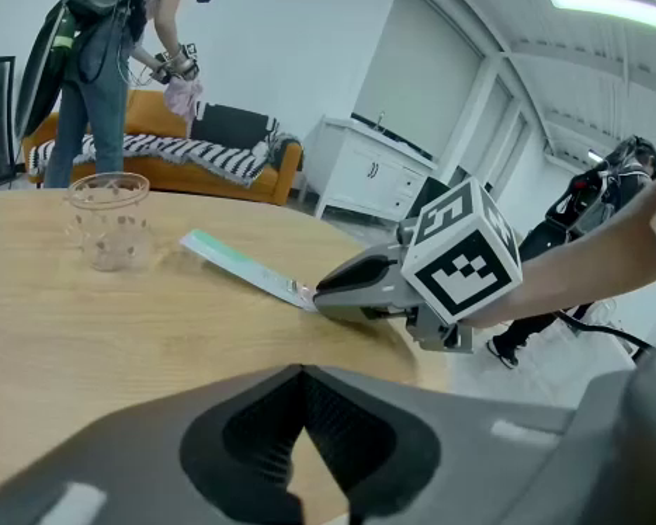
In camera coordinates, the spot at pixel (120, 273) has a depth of 6.5 inches.
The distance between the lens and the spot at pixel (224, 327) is 7.1 inches.
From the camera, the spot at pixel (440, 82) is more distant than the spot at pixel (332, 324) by 62.1 inches.
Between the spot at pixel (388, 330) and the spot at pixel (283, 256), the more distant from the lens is the spot at pixel (283, 256).
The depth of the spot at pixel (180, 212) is 11.7 inches.
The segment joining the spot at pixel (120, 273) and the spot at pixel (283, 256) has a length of 8.4 inches.
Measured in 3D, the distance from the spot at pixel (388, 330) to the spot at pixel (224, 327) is 7.7 inches.
